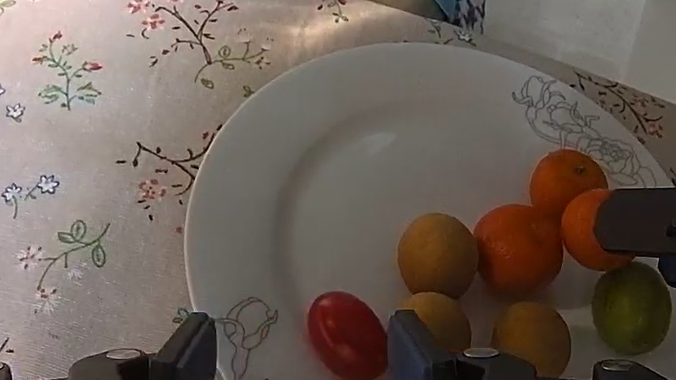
which one closer to camera, the green fruit at (630, 306) or the plate?
[A] the green fruit [B] the plate
A
Find the distance between the orange at (517, 237) and the camera.
[A] 8 inches [B] 2 inches [C] 4 inches [D] 15 inches
A
Exceeds 0.4 inches in width: the tomato?
[A] Yes [B] No
A
